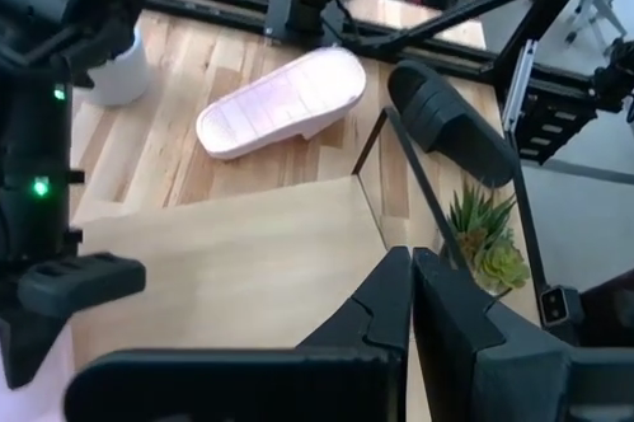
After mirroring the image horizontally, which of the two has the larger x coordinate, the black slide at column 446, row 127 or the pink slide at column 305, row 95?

the pink slide

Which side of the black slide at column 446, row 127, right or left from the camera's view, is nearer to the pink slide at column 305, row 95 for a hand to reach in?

left

